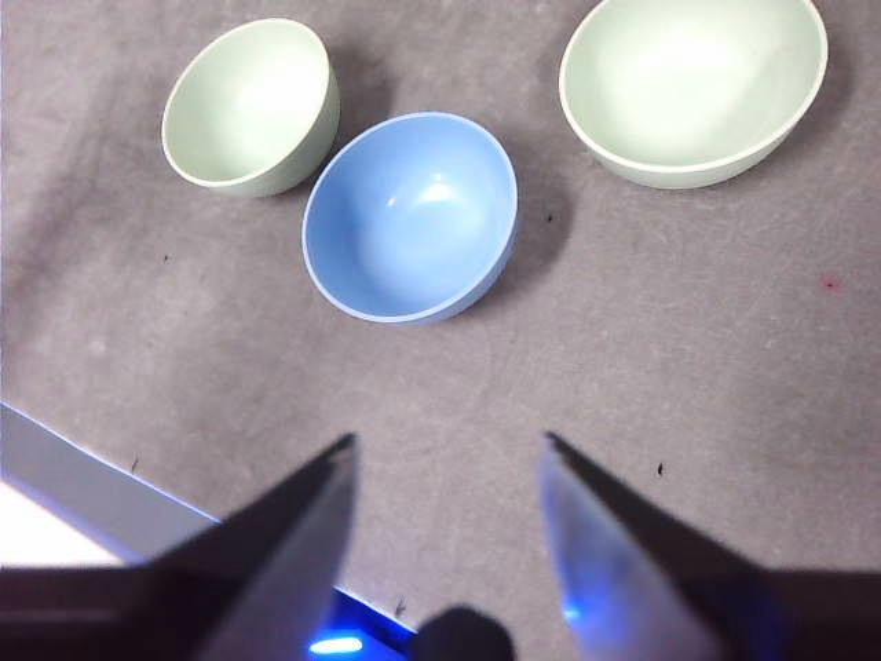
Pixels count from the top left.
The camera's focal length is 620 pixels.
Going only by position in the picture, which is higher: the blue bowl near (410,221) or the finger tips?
the blue bowl near (410,221)
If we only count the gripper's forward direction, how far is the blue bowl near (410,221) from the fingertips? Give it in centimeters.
30.5
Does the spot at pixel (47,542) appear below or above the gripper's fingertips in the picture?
below
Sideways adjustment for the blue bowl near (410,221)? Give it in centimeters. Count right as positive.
-2.7
